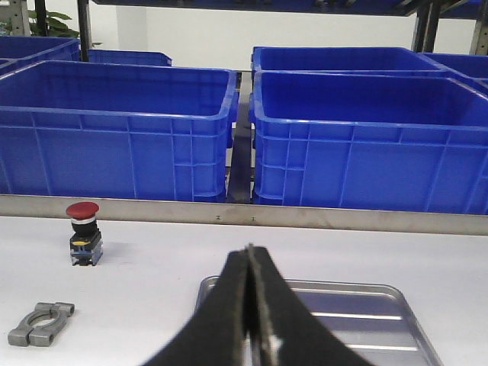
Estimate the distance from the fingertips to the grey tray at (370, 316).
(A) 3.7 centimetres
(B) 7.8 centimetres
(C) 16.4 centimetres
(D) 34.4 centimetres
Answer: (D) 34.4 centimetres
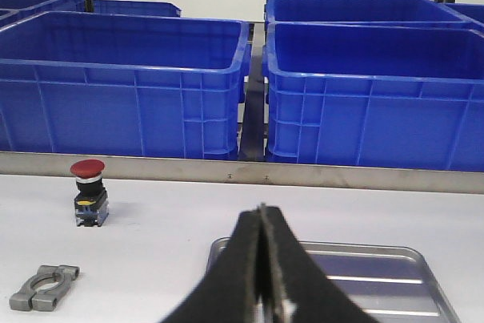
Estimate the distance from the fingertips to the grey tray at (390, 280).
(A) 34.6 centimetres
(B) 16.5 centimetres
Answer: (A) 34.6 centimetres
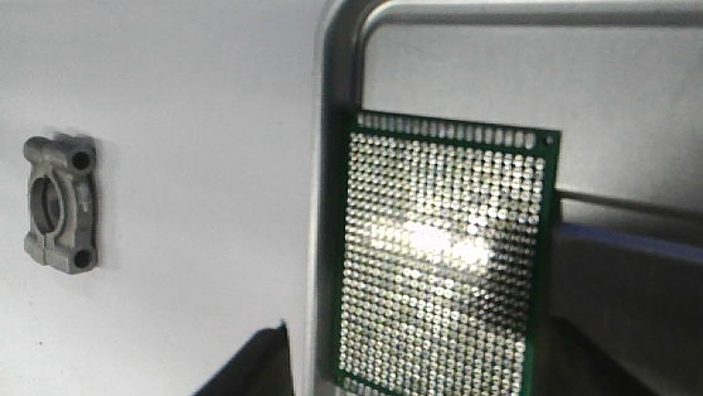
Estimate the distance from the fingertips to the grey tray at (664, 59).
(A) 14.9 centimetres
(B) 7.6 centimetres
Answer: (B) 7.6 centimetres
